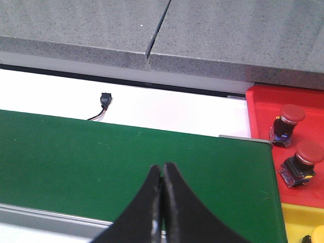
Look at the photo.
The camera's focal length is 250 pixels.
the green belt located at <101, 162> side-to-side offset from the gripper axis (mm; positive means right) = -87
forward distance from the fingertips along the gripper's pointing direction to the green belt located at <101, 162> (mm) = 202
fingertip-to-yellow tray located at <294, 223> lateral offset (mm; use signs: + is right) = 185
